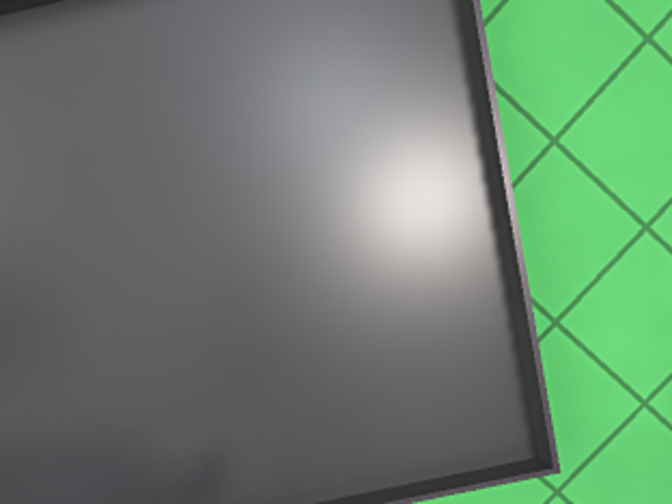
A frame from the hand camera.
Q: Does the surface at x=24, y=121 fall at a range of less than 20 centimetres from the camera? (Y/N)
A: N
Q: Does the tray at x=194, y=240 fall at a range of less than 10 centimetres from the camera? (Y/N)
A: N
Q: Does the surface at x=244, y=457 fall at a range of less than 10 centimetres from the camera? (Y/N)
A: N
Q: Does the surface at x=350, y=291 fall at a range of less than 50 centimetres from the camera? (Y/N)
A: Y
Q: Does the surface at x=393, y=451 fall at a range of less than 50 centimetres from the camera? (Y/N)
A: Y
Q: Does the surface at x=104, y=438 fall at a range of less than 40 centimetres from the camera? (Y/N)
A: Y
